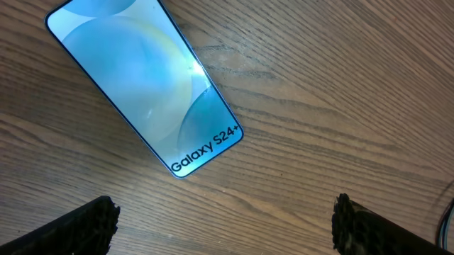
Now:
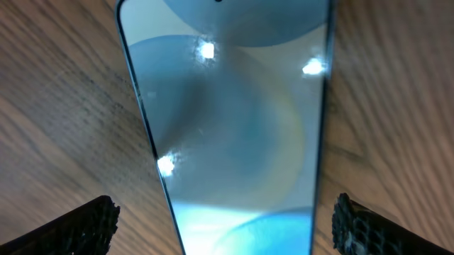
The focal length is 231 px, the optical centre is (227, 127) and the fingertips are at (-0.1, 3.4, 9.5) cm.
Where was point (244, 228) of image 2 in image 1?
[185, 122]
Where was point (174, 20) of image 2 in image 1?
[76, 16]
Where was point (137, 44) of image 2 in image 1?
[66, 37]
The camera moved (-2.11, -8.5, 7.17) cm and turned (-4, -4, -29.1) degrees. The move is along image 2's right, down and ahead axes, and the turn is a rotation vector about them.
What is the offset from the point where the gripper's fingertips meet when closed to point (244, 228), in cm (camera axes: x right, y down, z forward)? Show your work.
Match in image 1: (185, 122)
Lens distortion: small
Without the rotation = (185, 122) rotated by (4, 4, 29.1) degrees = (212, 91)
Shift in y = 91 - 228 = -137 px
Pixels from centre = 91 - 127 = -36 px
Depth = (focal length * move down - pixels from centre * move ahead) / shift = (231 * (-8.5) - (-36) * 7.17) / (-137) = (-1963.5 - (-258.12)) / (-137) = -1705.38 / (-137) = 12.4 cm
Right of the camera = (x - centre x) * depth / focal length = (244 - 227) * 12.4 / 231 = 0.9 cm
Down from the camera = (y - centre y) * depth / focal length = (228 - 127) * 12.4 / 231 = 5.4 cm
Offset = (right, down, depth) - fingertips = (0.9, 5.4, 12.4) - (-0.1, 3.4, 9.5) = (1.0, 2.0, 2.9) cm
Between the fingers? no
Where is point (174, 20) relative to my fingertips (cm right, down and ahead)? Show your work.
Match in image 1: (76, 16)
Lens distortion: small
Without the rotation = (76, 16) rotated by (4, 4, 29.1) degrees = (168, -57)
Shift in y = -57 - 20 = -77 px
Pixels from centre = -57 - 127 = -184 px
Depth = (focal length * move down - pixels from centre * move ahead) / shift = (231 * (-8.5) - (-184) * 7.17) / (-77) = (-1963.5 - (-1319.28)) / (-77) = -644.22 / (-77) = 8.4 cm
Right of the camera = (x - centre x) * depth / focal length = (174 - 227) * 8.4 / 231 = -1.9 cm
Down from the camera = (y - centre y) * depth / focal length = (20 - 127) * 8.4 / 231 = -3.9 cm
Offset = (right, down, depth) - fingertips = (-1.9, -3.9, 8.4) - (-0.1, 3.4, 9.5) = (-1.8, -7.3, -1.1) cm
Between the fingers? no
